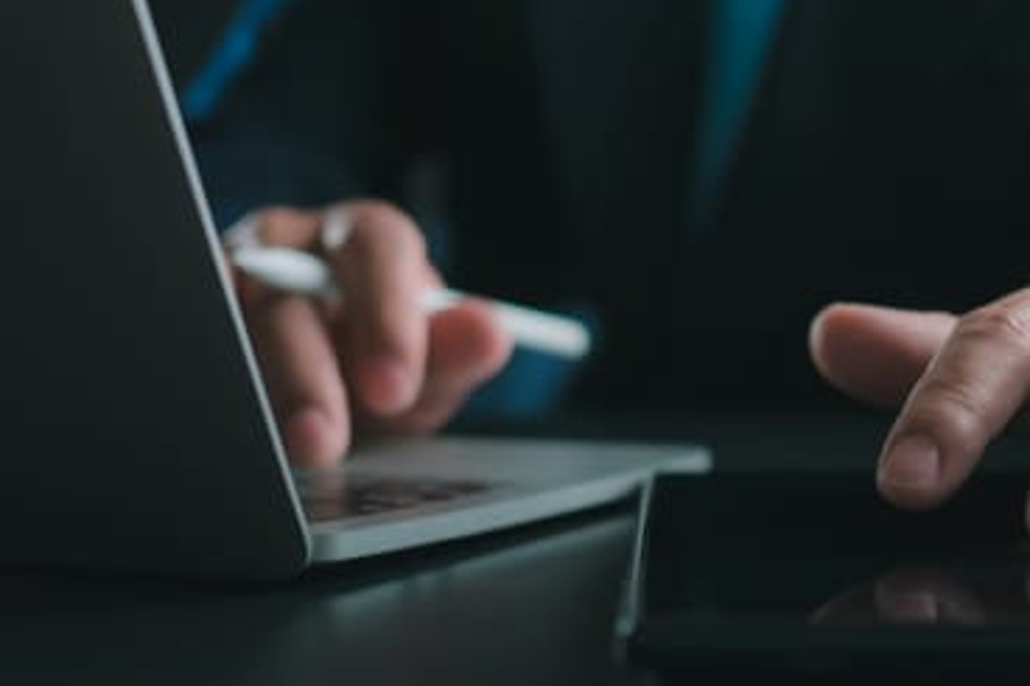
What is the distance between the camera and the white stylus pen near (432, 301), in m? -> 0.802
